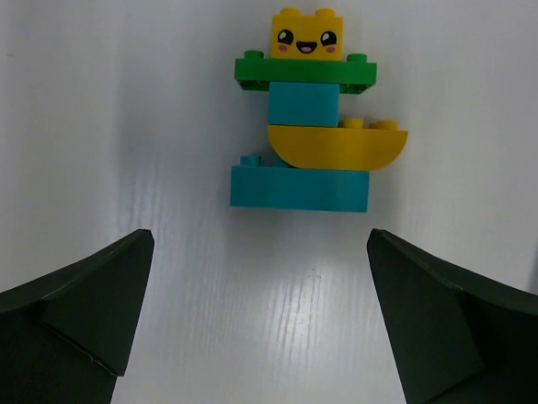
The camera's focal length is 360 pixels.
In the image, to move the small cyan block @ (299, 104) to the yellow smiley-face cube @ (301, 36), is the direction down or up?
1) up
2) down
1)
which direction should the gripper slide sideways so it gets closer to the small cyan block @ (299, 104)?
1) left
2) right
2)
Measured directly from the gripper's fingertips, is the thin green plate @ (354, 75) more than 10 cm away?
1) Yes
2) No
2)
